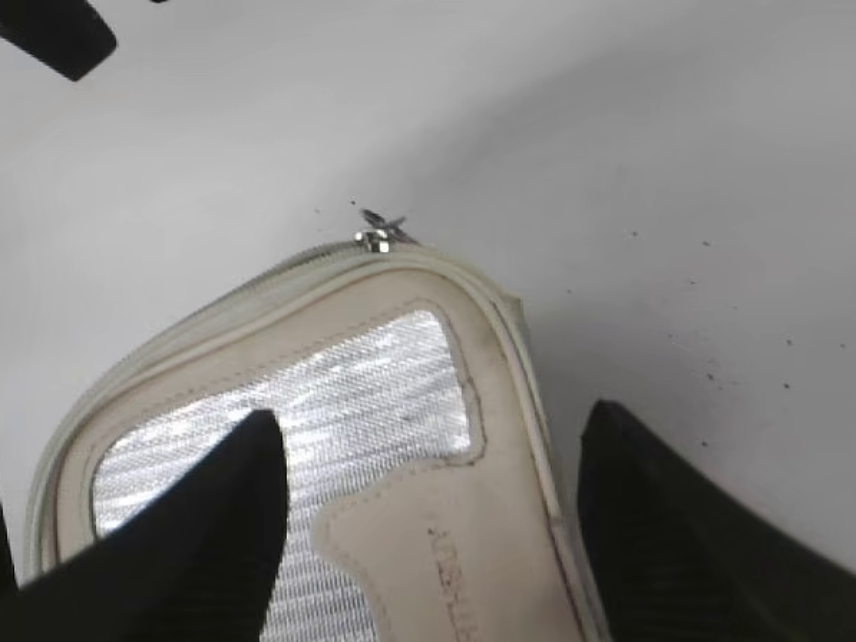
Along the gripper's own axes, the bag located at (386, 576) is offset from the fingertips by 1.1 cm left, 5.1 cm down and 2.7 cm forward.
